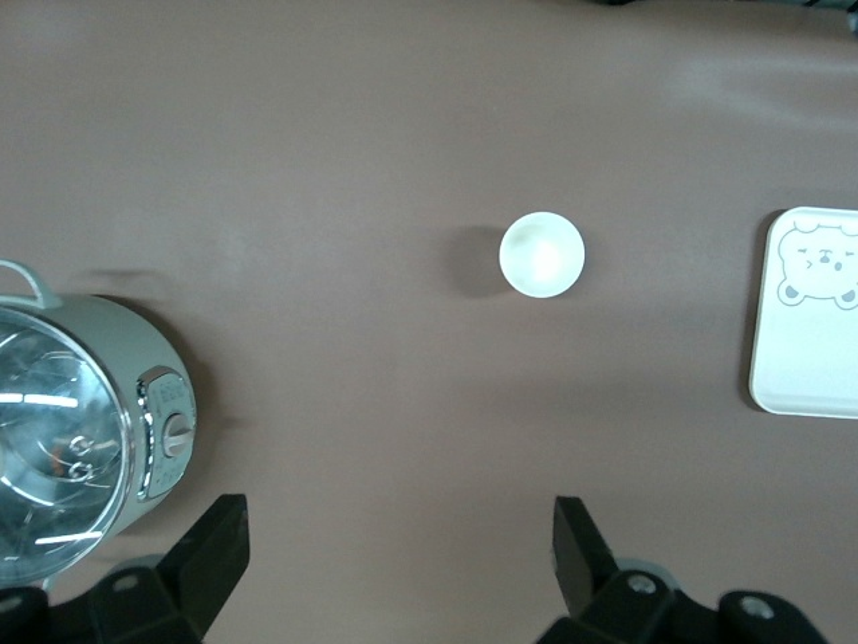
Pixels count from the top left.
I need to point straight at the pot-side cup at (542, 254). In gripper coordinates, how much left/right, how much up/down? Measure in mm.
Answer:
111 mm right, 102 mm up.
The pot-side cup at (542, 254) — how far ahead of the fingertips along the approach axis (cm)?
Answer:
About 33.1 cm.
